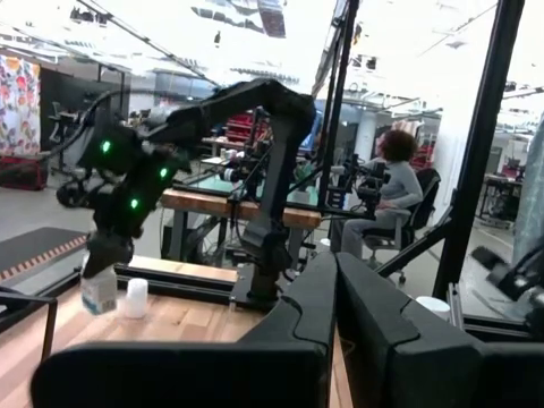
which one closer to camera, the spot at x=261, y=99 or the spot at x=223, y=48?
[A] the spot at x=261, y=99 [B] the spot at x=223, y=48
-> A
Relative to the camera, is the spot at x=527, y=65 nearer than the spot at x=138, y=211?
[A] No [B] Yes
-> A
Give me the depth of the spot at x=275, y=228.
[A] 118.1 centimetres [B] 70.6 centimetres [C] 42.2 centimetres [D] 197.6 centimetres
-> B
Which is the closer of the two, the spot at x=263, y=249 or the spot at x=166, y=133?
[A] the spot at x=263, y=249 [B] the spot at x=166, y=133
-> B
